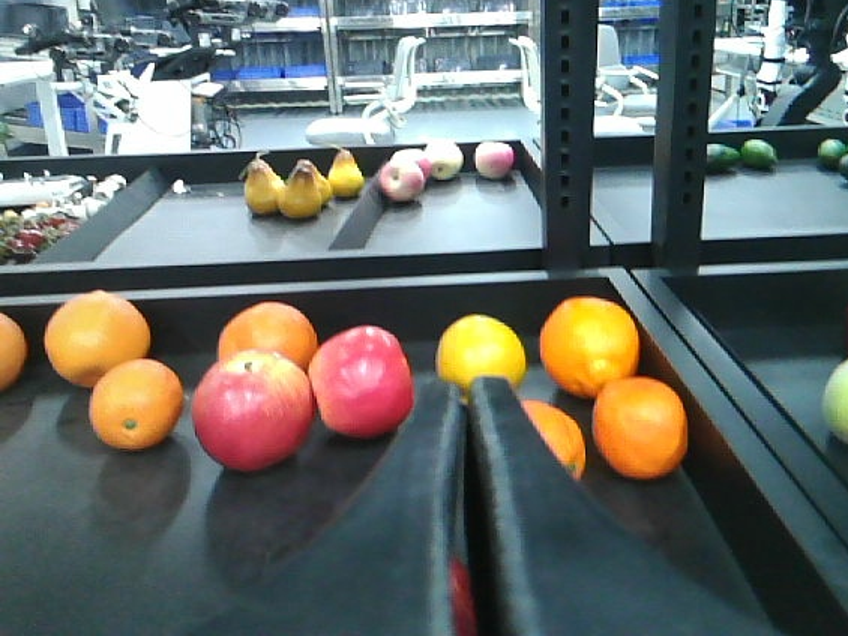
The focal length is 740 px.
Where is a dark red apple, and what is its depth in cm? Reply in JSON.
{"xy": [251, 410], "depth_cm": 57.7}
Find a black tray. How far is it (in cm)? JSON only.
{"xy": [766, 324], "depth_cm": 83.7}
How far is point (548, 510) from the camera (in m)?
0.080
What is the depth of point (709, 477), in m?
0.543
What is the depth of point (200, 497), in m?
0.582
